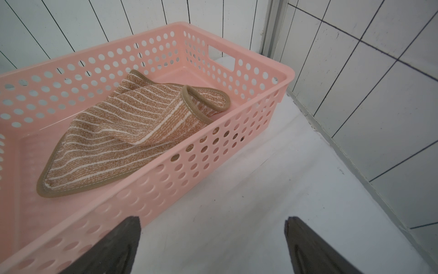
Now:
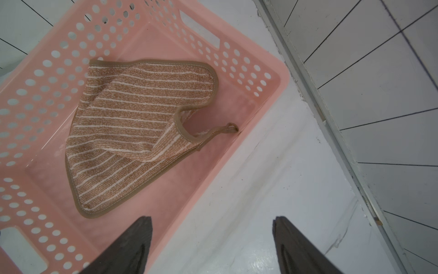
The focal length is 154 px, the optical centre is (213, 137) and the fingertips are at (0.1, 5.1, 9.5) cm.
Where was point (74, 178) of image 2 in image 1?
[59, 152]
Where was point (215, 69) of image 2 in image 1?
[228, 95]
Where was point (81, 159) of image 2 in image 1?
[78, 133]
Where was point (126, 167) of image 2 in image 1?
[115, 152]
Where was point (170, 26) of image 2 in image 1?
[198, 64]
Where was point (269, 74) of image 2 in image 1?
[275, 77]
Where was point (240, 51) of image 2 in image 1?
[251, 63]
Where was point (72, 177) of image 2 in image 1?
[58, 150]
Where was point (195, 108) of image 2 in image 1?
[204, 102]
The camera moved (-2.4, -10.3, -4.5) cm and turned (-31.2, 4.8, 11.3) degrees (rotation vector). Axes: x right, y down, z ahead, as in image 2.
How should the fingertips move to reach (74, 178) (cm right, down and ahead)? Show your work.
In image 1: (59, 152)
Lens distortion: small
Corrected for the turn = (59, 152) rotated by (31.2, -4.8, -11.3) degrees = (21, 99)
Disparity in y = 99 - 178 = -79 px
Pixels from centre = 99 - 137 = -38 px
Depth = (focal length * move down - pixels from centre * move ahead) / disparity = (154 * (-10.3) - (-38) * (-4.5)) / (-79) = (-1586.2 - 171) / (-79) = -1757.2 / (-79) = 22.2 cm
Right of the camera: about -20.2 cm
Down from the camera: about 5.6 cm
From the fingertips = (right, down, depth) - fingertips = (-20.2, 5.6, 22.2) - (0.1, 5.1, 9.5) = (-20.3, 0.5, 12.7) cm
Between the fingers? no
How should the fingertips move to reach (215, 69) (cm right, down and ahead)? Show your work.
In image 1: (228, 95)
Lens distortion: small
Corrected for the turn = (228, 95) rotated by (31.2, -4.8, -11.3) degrees = (196, -26)
Disparity in y = -26 - 69 = -95 px
Pixels from centre = -26 - 137 = -163 px
Depth = (focal length * move down - pixels from centre * move ahead) / disparity = (154 * (-10.3) - (-163) * (-4.5)) / (-95) = (-1586.2 - 733.5) / (-95) = -2319.7 / (-95) = 24.4 cm
Right of the camera: about 0.2 cm
Down from the camera: about -10.0 cm
From the fingertips = (right, down, depth) - fingertips = (0.2, -10.0, 24.4) - (0.1, 5.1, 9.5) = (0.1, -15.1, 14.9) cm
Between the fingers? no
